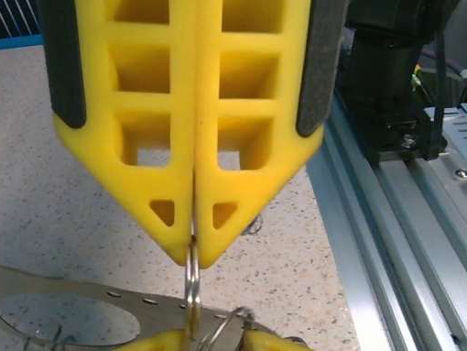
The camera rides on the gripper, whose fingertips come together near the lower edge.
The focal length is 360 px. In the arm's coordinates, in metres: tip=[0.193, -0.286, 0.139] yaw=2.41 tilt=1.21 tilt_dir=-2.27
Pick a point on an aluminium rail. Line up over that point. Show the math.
Aluminium rail: at (417, 248)
Spot straight below the gripper: below the picture
Error right in the picture ≈ 0.133 m
Error up in the picture ≈ 0.122 m
Picture right, in the arm's axes = (cos(yaw), sin(yaw)) = (cos(2.41), sin(2.41)) = (-0.744, 0.668)
Picture up, in the arm's axes = (-sin(yaw), cos(yaw)) = (-0.668, -0.744)
Move = error right · picture right + error up · picture up = 0.133 · (-0.744, 0.668) + 0.122 · (-0.668, -0.744) = (-0.180, -0.002) m
Goal = tip + move = (0.193, -0.286) + (-0.180, -0.002) = (0.013, -0.288) m
Distance to move = √((-0.180)² + (-0.002)²) = 0.180 m
Lined up to begin with (within 0.02 m)? 0.180 ≥ 0.02, so no
